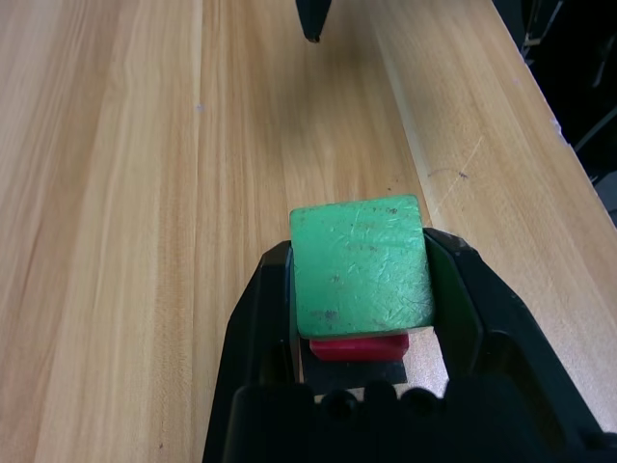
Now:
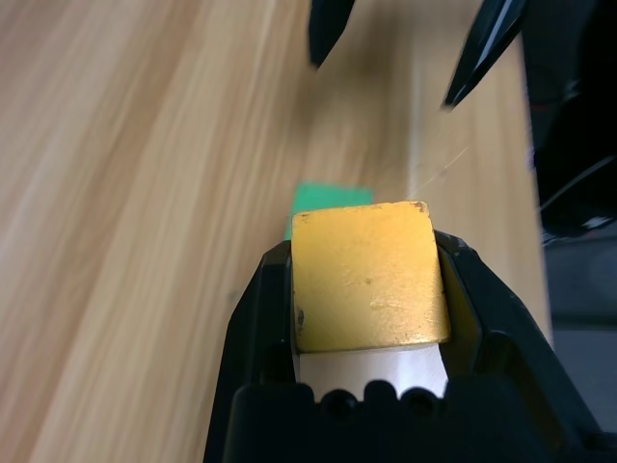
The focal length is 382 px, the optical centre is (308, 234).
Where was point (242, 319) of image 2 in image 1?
on the gripper
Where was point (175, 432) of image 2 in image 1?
out of view
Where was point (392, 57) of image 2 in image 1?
[355, 55]
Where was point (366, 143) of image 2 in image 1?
[356, 163]
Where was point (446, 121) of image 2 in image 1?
[445, 112]
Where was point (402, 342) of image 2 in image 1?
moved
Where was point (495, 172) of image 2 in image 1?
[525, 159]
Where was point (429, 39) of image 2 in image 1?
[391, 25]
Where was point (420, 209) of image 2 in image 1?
moved
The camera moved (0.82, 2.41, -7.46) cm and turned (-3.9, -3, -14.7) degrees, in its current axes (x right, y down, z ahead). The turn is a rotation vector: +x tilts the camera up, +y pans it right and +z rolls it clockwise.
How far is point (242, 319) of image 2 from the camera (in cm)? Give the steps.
In image 1: it moves with the camera, so can't triangulate
Depth ≈ 9.4 cm
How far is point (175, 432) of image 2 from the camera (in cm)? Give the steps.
In image 1: out of view, so can't triangulate
Depth ≈ 23.3 cm
